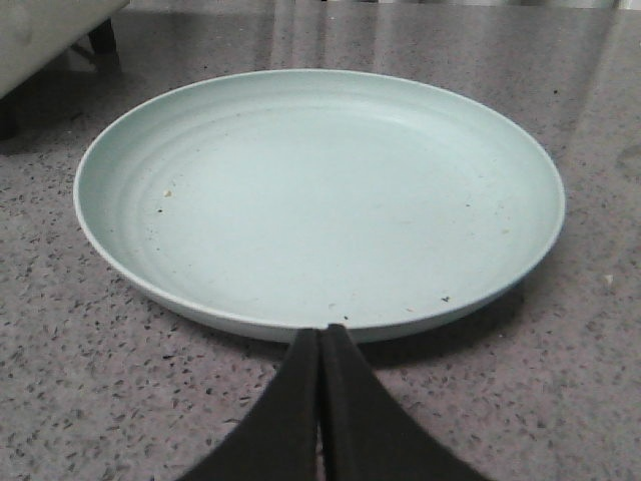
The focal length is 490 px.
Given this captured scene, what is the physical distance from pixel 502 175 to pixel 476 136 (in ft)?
0.100

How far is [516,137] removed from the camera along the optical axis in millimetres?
238

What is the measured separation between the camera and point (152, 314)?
18.1 centimetres

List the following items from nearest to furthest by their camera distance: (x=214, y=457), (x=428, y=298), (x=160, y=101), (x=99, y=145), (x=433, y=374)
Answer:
(x=214, y=457), (x=433, y=374), (x=428, y=298), (x=99, y=145), (x=160, y=101)

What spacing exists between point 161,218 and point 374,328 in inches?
4.72

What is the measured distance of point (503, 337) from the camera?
6.94 inches

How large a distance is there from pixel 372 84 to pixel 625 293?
0.174m

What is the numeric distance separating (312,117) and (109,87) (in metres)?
0.151

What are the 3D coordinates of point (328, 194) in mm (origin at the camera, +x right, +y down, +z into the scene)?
(2, -17, 239)

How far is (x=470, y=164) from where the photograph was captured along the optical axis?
0.837 feet

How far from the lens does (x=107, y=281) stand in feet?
0.634

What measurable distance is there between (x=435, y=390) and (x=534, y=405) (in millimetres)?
31

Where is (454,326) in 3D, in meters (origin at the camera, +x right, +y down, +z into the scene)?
(0.047, 0.035, 0.179)

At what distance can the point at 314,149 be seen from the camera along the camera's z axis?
0.272 meters

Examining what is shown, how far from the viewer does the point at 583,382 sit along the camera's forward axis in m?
0.162

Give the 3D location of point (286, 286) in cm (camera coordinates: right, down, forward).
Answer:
(-1.5, 2.2, 19.0)

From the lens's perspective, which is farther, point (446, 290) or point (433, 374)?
point (446, 290)

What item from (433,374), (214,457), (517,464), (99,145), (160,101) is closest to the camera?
(214,457)

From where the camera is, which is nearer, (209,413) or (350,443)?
(350,443)

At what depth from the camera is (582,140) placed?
0.973ft

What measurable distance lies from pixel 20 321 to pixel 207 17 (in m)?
0.385

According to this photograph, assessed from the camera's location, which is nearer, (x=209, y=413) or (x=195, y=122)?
(x=209, y=413)

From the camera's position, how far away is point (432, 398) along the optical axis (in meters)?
0.156
